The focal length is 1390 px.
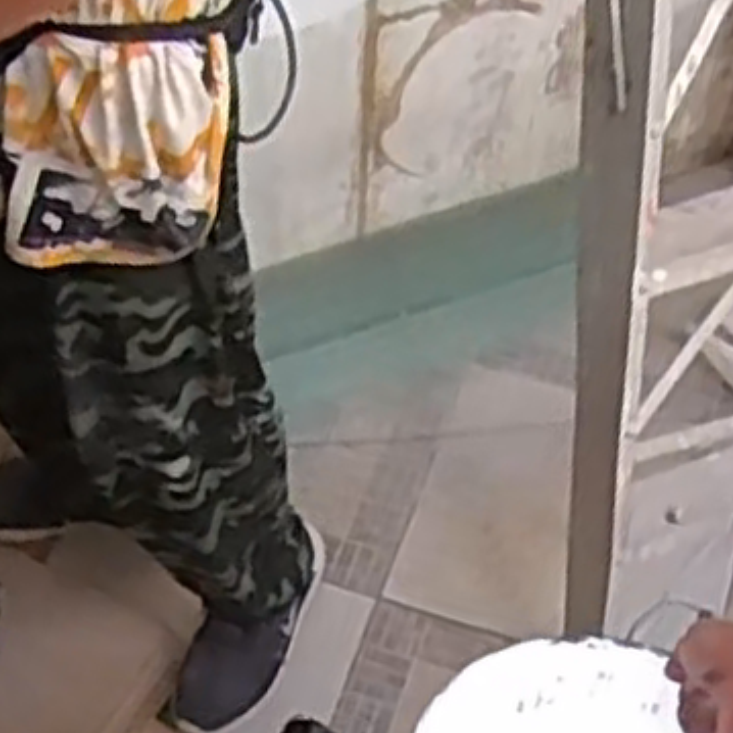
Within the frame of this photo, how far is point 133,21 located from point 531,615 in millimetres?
1090

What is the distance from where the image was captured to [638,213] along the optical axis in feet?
4.26

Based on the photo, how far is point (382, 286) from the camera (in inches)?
79.96

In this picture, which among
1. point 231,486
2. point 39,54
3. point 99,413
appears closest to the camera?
point 39,54

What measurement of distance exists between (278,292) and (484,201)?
0.36 metres

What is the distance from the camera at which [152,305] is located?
1.10 m

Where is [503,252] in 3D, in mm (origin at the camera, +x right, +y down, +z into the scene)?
(201, -166, 2101)

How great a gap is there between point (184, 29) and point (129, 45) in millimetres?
49

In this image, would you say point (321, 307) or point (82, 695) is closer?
point (82, 695)

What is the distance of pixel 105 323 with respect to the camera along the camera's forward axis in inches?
43.89

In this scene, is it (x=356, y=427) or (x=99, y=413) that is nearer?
(x=99, y=413)

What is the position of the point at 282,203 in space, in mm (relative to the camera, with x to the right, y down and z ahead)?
(-119, -228, 1990)

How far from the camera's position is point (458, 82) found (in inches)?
76.12

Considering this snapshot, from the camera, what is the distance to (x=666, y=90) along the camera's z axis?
1.22 metres

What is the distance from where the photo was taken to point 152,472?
128.0 centimetres

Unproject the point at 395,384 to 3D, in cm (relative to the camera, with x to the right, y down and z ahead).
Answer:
(4.0, 2.7, 201.4)

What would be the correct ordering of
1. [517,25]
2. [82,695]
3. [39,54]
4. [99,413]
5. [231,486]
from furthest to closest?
[517,25]
[82,695]
[231,486]
[99,413]
[39,54]

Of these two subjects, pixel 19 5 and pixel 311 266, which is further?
pixel 311 266

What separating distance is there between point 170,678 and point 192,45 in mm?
925

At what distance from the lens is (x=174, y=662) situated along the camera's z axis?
1.67 metres

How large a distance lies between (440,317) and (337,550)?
1.347 feet

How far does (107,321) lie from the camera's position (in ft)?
3.65

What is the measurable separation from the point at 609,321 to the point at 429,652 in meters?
0.52
